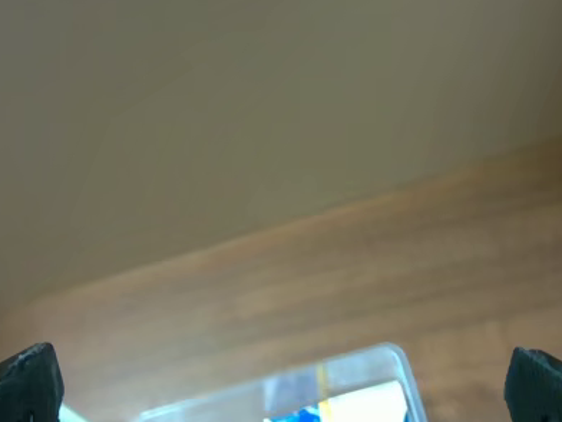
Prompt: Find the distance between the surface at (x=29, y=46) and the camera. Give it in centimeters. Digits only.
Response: 62.4

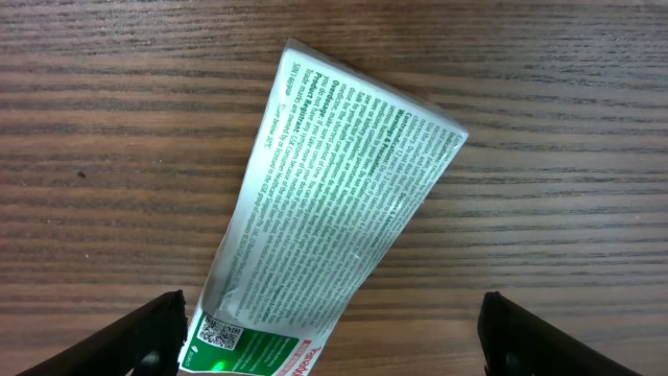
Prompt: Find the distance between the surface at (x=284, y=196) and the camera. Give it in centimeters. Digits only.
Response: 8.8

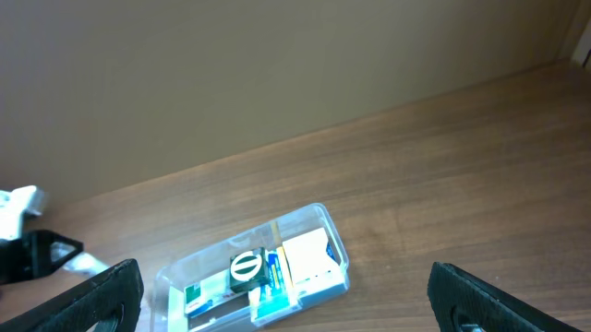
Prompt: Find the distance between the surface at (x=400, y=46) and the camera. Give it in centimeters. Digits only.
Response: 63.9

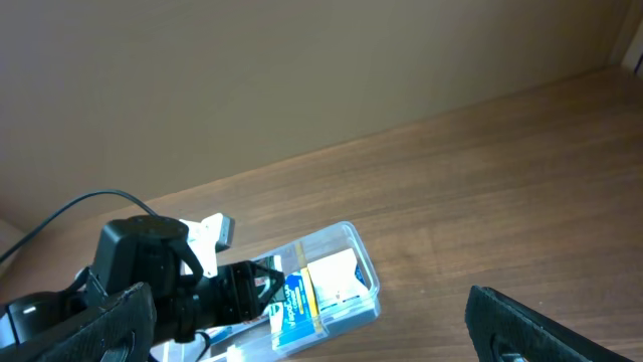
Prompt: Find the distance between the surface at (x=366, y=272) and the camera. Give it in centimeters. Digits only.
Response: 45.7

